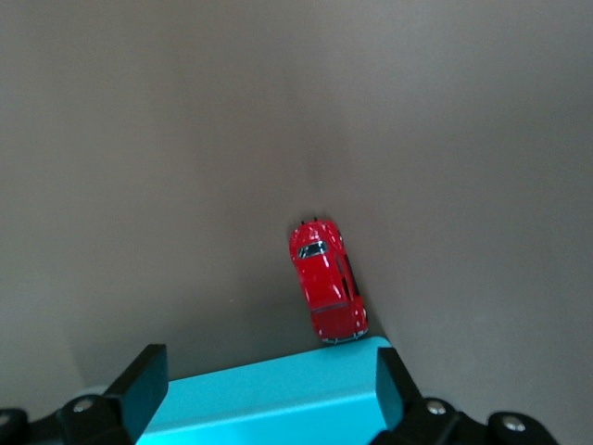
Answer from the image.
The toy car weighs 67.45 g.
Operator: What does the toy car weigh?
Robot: 67.45 g
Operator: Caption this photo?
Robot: A small red toy car rests on a plain surface beside a turquoise object.
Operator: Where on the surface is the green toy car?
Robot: The toy car is red, not green.
Operator: pointing at the toy at (327, 284): required horizontal and vertical move
Roughly is fine. Spell it out.
Robot: right by thirty-two millimetres and up by six millimetres
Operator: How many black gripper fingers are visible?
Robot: Two black gripper fingers are visible.
Operator: How far is the toy at (327, 284) from me, looking through this camera? Roughly is fine. Spell it out.
Robot: two hundred fifty-seven millimetres
